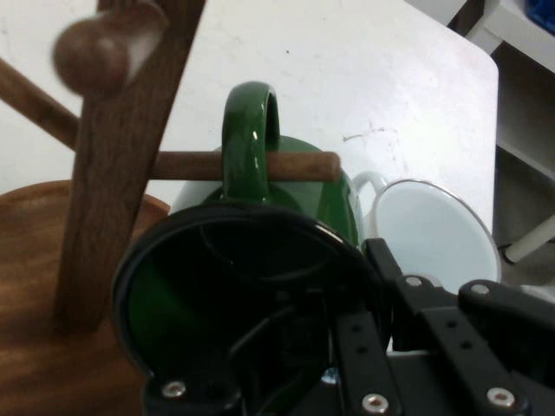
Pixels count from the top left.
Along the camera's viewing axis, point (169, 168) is 0.167 m out.
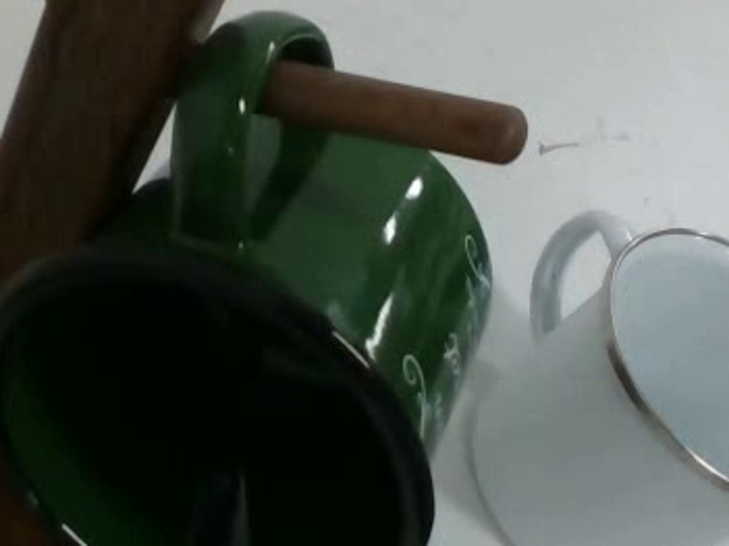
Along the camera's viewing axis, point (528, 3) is 0.529 m out.
